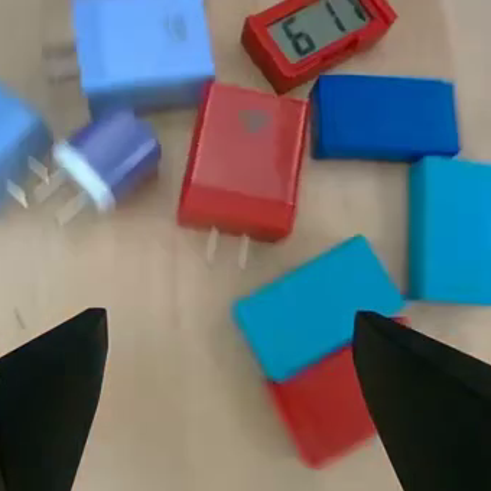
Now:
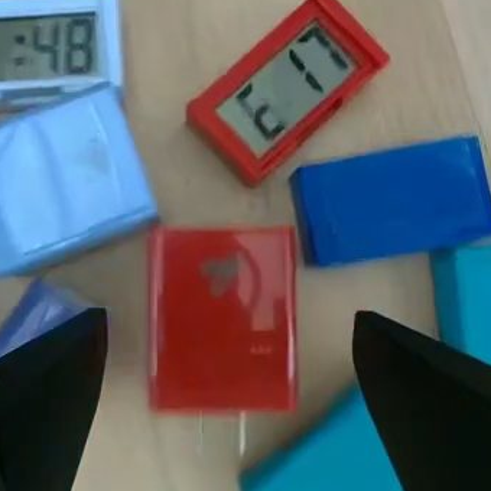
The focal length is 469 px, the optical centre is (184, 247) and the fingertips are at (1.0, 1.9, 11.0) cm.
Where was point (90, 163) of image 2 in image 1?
[174, 33]
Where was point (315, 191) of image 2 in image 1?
[329, 96]
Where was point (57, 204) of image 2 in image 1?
[143, 55]
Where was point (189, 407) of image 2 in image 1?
[207, 222]
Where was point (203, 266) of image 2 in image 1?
[242, 113]
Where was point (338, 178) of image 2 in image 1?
[349, 89]
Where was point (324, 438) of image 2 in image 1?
[308, 270]
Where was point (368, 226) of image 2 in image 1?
[365, 126]
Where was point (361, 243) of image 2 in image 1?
[359, 138]
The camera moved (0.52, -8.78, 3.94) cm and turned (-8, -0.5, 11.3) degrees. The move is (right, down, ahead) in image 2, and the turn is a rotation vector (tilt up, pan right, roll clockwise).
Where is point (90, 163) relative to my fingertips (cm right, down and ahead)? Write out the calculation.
Match in image 1: (174, 33)
Lens distortion: small
Corrected for the turn = (174, 33) rotated by (8, 0.5, -11.3) degrees = (126, -45)
Shift in y = -45 − 163 = -208 px
Pixels from centre = -45 − 247 = -292 px
Depth = (focal length × move down − pixels from centre × move ahead) / shift = (469 × (-8.78) − (-292) × 3.94) / (-208) = (-4117.82 − (-1150.48)) / (-208) = -2967.34 / (-208) = 14.3 cm
Right of the camera = (x − centre x) × depth / focal length = (90 − 184) × 14.3 / 469 = -2.9 cm
Down from the camera = (y − centre y) × depth / focal length = (163 − 247) × 14.3 / 469 = -2.6 cm
Offset = (right, down, depth) − fingertips = (-2.9, -2.6, 14.3) − (1.0, 1.9, 11.0) = (-3.9, -4.5, 3.3) cm
Between the fingers? no
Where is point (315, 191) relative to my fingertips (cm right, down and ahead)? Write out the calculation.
Match in image 1: (329, 96)
Lens distortion: small
Corrected for the turn = (329, 96) rotated by (8, 0.5, -11.3) degrees = (301, -9)
Shift in y = -9 − 191 = -200 px
Pixels from centre = -9 − 247 = -256 px
Depth = (focal length × move down − pixels from centre × move ahead) / shift = (469 × (-8.78) − (-256) × 3.94) / (-200) = (-4117.82 − (-1008.64)) / (-200) = -3109.18 / (-200) = 15.5 cm
Right of the camera = (x − centre x) × depth / focal length = (315 − 184) × 15.5 / 469 = 4.3 cm
Down from the camera = (y − centre y) × depth / focal length = (191 − 247) × 15.5 / 469 = -1.9 cm
Offset = (right, down, depth) − fingertips = (4.3, -1.9, 15.5) − (1.0, 1.9, 11.0) = (3.3, -3.8, 4.5) cm
Between the fingers? no
